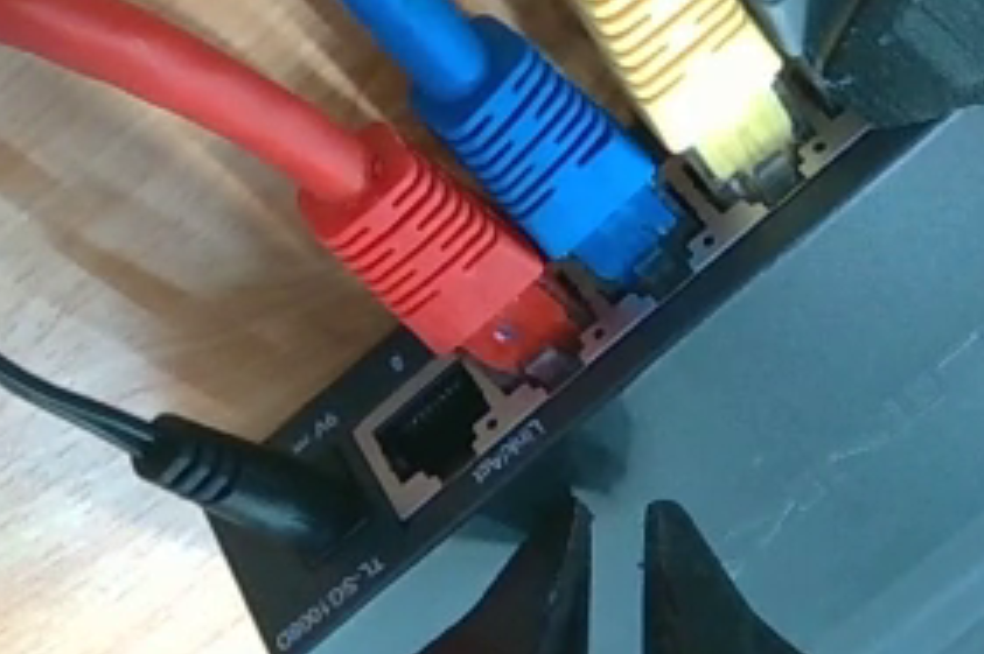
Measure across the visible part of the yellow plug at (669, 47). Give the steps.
Real size ≈ 1.3 cm
Opposite edges: (620, 80), (739, 0)
Size in the image = √((739 − 620)² + (80 − 0)²) = 143 px
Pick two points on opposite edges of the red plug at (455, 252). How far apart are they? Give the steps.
Real size ≈ 1.2 cm
Opposite edges: (394, 313), (491, 217)
Size in the image = √((491 − 394)² + (313 − 217)²) = 136 px
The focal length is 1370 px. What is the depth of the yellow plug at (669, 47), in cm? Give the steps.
Distance from the camera = focal length × real size ÷ size in the image = 1370 × 1.3 ÷ 143 = 12.5 cm
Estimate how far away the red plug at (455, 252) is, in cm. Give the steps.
Distance from the camera = focal length × real size ÷ size in the image = 1370 × 1.2 ÷ 136 = 12.1 cm
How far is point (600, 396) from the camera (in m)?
0.14
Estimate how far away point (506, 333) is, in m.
0.13
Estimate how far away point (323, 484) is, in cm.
14.0
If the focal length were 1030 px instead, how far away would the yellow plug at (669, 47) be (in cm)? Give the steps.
Distance from the camera = focal length × real size ÷ size in the image = 1030 × 1.3 ÷ 143 = 9.4 cm
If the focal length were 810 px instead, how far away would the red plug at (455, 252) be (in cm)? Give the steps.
Distance from the camera = focal length × real size ÷ size in the image = 810 × 1.2 ÷ 136 = 7.1 cm
